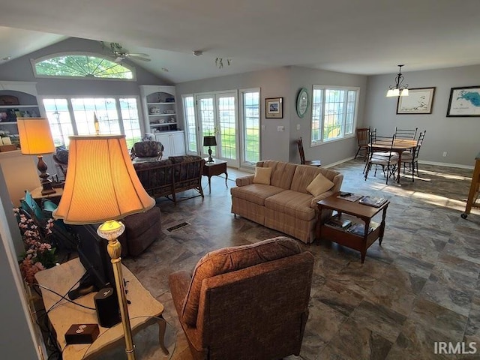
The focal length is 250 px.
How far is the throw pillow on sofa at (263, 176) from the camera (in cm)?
402.0
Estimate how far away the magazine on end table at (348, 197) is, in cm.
311.1
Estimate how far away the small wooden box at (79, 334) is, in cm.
129.5
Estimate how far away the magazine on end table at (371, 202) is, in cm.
290.0
